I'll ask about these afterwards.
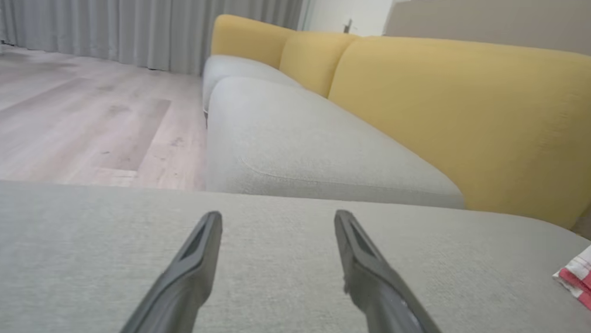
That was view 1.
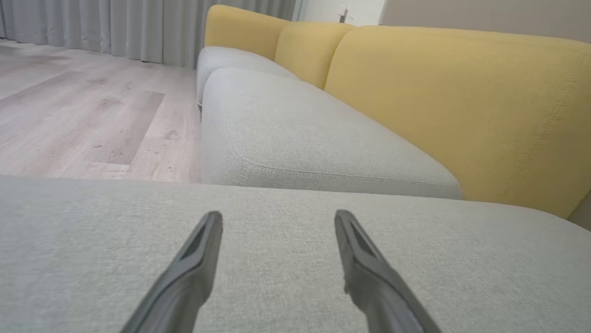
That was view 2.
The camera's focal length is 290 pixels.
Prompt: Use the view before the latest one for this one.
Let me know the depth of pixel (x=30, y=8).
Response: roughly 260.8 cm

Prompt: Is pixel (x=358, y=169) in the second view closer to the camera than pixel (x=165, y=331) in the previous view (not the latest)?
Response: no

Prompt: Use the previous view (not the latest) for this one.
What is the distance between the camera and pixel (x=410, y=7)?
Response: roughly 156.3 cm

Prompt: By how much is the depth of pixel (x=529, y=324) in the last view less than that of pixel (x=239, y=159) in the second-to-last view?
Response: 34.8 cm

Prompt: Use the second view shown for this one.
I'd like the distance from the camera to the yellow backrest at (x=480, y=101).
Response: roughly 72.6 cm

